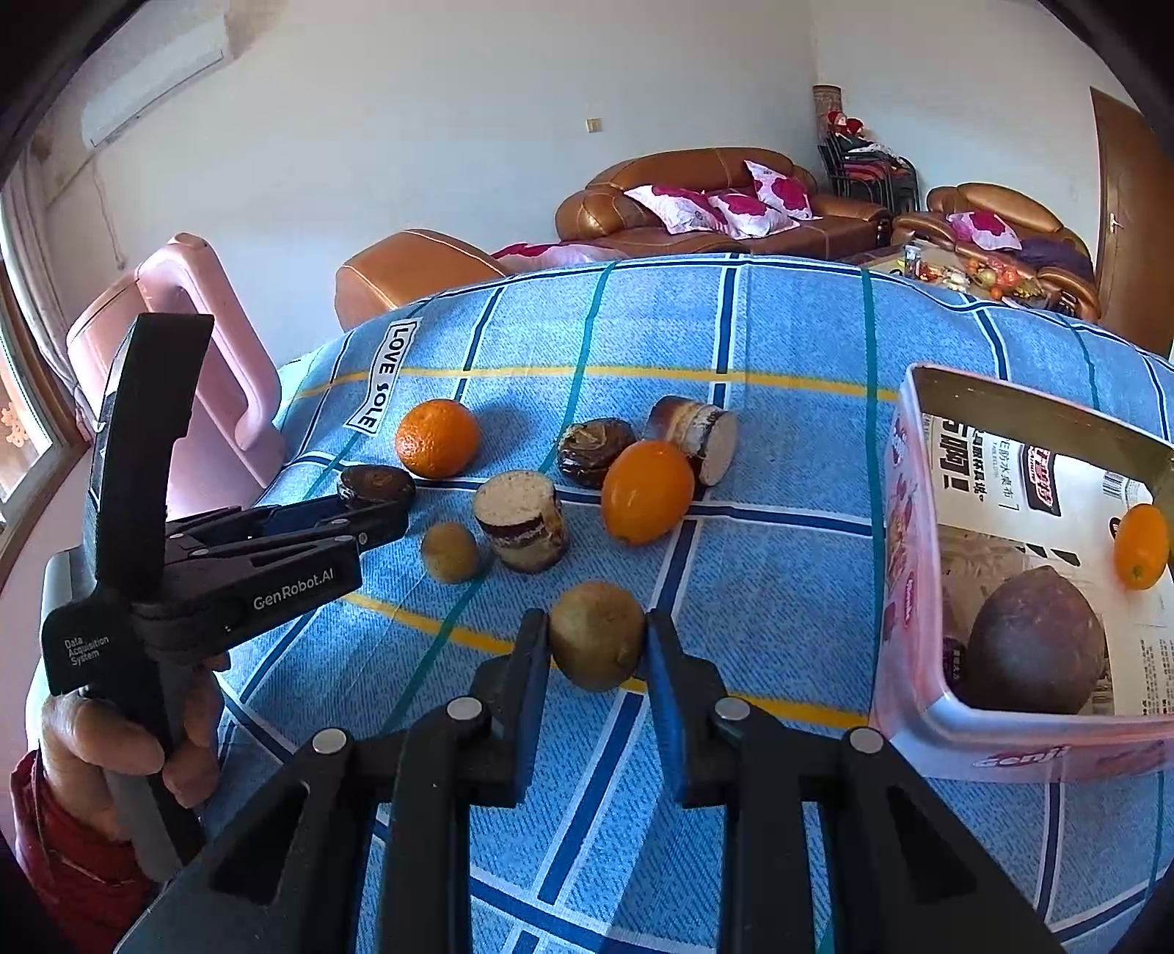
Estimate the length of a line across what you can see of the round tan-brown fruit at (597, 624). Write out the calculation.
True size ≈ 2.9 cm
Opposite edges: (597, 580), (597, 691)
Size in pixels = 691 − 580 = 111 px
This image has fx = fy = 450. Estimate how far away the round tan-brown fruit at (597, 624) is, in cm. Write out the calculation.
Distance from the camera = focal length × true size / size in pixels = 450 × 2.9 / 111 = 11.8 cm
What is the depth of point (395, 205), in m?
1.630
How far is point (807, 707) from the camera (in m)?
0.116
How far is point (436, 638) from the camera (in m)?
0.164
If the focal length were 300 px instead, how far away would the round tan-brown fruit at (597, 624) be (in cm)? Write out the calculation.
Distance from the camera = focal length × true size / size in pixels = 300 × 2.9 / 111 = 7.8 cm
